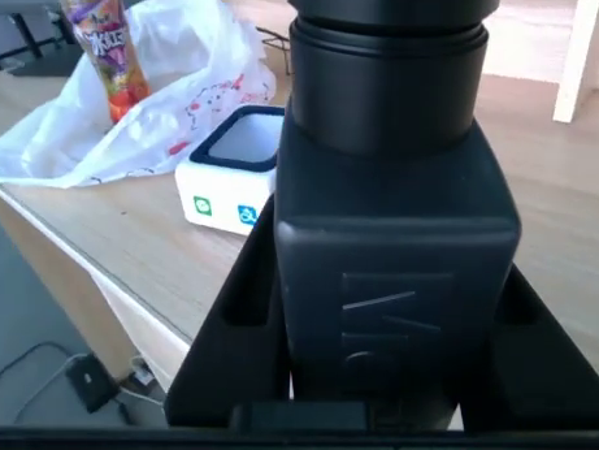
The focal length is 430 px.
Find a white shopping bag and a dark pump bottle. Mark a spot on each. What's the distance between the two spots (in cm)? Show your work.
White shopping bag: at (64, 150), depth ≈ 49.9 cm
Dark pump bottle: at (398, 228), depth ≈ 6.0 cm
Gap across the image ≈ 33.8 cm
Depth gap = 49.9 - 6.0 = 43.9 cm
Straight-line distance = √(gap across the image² + depth gap²) = √(33.8² + 43.9²) = 55.4 cm
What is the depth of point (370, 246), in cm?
6.0
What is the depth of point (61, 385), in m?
1.28
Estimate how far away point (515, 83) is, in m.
0.51
